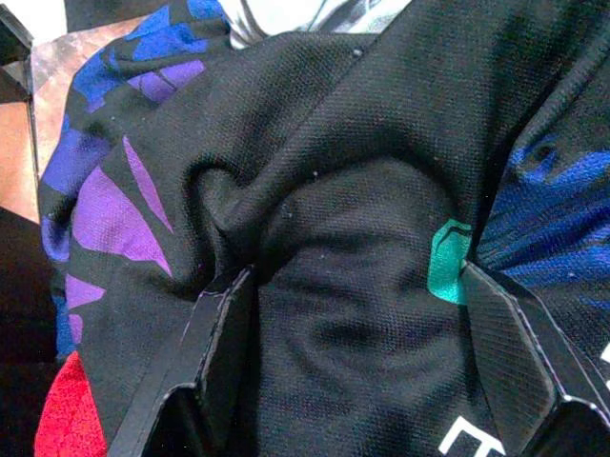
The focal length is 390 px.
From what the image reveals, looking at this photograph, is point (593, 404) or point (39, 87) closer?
point (593, 404)

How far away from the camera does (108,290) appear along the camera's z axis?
10.8 centimetres

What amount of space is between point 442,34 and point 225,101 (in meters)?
0.054

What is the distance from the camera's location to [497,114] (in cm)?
9.3

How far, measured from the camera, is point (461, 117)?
90 mm

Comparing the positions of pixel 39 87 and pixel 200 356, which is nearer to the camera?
pixel 200 356

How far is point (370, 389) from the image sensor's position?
9.2cm

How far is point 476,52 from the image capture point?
0.287ft

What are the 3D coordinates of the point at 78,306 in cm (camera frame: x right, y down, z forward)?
(-6.4, 2.1, 10.7)

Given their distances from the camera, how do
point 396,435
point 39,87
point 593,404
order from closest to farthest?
1. point 593,404
2. point 396,435
3. point 39,87

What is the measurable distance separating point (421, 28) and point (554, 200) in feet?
0.168

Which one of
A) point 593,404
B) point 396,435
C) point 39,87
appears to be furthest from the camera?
point 39,87

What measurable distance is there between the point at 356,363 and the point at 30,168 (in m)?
0.854

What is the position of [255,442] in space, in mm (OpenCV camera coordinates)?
(-13, 52, 94)

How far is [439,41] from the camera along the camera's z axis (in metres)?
0.087

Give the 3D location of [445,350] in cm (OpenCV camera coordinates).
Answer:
(3.5, 3.1, 9.8)

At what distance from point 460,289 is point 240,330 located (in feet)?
0.192

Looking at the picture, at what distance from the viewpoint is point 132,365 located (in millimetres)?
102

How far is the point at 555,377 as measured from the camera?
0.067m

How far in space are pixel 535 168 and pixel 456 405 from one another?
5.9cm

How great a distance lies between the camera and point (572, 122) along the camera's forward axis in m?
0.091
